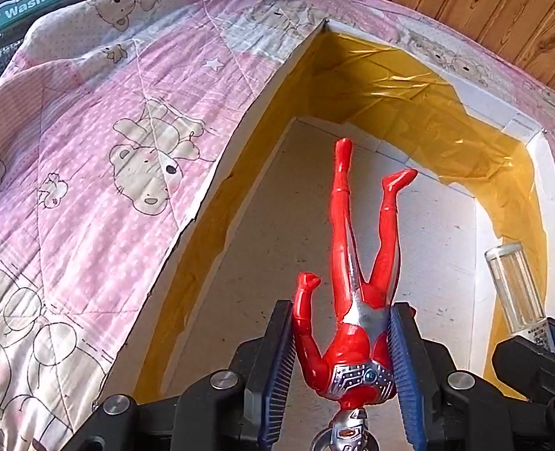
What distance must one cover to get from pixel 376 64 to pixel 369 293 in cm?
24.0

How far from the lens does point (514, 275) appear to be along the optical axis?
118 millimetres

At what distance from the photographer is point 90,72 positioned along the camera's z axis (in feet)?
1.150

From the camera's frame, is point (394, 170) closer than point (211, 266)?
No

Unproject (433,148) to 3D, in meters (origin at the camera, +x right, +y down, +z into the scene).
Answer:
(0.154, -0.077, 0.331)

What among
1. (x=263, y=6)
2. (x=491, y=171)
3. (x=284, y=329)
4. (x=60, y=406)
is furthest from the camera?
(x=263, y=6)

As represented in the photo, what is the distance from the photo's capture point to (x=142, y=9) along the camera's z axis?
41.3 cm

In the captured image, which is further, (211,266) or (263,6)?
(263,6)

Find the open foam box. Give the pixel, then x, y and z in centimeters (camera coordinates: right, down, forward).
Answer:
[537,178], at (21.5, -3.9, 24.4)

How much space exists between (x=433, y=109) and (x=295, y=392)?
0.874ft

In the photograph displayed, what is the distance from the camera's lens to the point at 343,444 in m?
0.096

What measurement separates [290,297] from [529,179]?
8.98 inches

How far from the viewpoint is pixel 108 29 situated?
392mm

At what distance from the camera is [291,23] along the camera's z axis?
482 millimetres

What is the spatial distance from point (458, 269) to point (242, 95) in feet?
0.936

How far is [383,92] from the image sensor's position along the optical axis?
303 millimetres

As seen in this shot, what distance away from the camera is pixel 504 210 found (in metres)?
0.290

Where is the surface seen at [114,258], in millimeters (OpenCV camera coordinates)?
(-127, 25, 259)
